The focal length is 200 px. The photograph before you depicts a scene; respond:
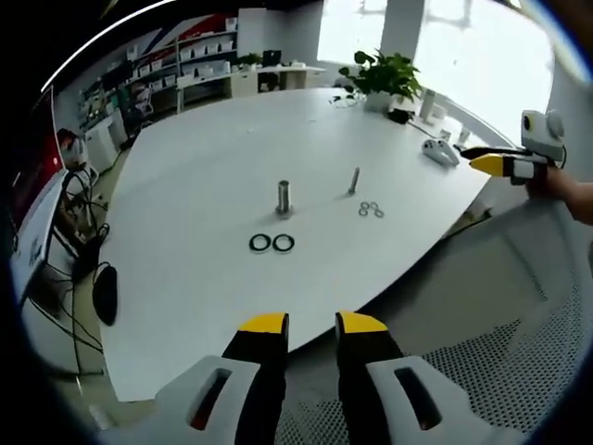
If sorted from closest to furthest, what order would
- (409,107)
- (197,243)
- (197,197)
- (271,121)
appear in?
(197,243) → (197,197) → (271,121) → (409,107)

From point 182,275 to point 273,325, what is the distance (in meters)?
0.25

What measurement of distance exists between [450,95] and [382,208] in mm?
2506

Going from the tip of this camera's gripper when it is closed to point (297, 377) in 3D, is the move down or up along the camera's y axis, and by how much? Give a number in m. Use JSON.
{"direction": "down", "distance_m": 0.135}

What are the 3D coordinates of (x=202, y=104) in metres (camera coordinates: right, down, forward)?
(-2.406, -2.745, 3.309)

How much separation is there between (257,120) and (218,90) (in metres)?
4.83

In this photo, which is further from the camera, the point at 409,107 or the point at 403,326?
the point at 409,107

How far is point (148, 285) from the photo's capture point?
0.23 meters

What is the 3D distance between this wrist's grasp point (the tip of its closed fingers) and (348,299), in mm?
153

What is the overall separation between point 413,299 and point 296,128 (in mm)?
597

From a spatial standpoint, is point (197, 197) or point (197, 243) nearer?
point (197, 243)

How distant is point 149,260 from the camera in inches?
10.18

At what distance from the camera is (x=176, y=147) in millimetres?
510

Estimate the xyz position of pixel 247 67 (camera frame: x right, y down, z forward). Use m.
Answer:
(-1.039, -2.689, 2.389)

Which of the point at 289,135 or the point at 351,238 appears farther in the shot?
the point at 289,135

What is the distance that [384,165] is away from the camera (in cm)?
49.1

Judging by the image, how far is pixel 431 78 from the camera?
62.21 inches

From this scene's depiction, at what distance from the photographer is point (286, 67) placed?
268.1cm

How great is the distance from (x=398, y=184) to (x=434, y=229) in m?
0.15

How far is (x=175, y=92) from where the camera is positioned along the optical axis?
123.90 inches

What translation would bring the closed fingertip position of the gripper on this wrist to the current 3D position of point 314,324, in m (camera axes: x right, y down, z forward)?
(0.009, 0.076, 0.108)

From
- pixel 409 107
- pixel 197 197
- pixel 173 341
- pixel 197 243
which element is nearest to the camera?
pixel 173 341

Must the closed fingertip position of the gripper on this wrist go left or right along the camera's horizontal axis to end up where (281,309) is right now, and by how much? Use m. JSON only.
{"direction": "left", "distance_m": 0.034}

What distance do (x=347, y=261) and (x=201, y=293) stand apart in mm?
226

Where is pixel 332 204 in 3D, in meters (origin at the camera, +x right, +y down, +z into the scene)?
(0.044, -0.042, 0.374)

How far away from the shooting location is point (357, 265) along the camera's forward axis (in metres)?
0.29

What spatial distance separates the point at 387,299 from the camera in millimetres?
266
